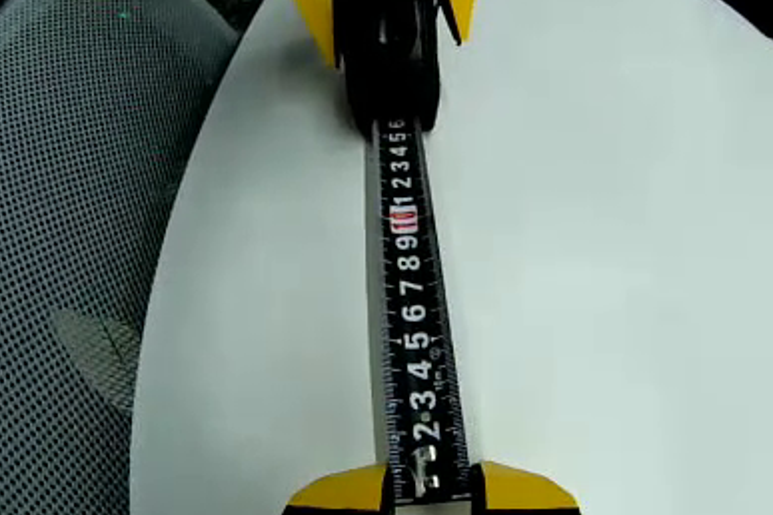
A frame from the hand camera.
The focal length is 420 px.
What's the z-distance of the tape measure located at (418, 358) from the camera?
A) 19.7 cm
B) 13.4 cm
B
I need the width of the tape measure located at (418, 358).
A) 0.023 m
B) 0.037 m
A
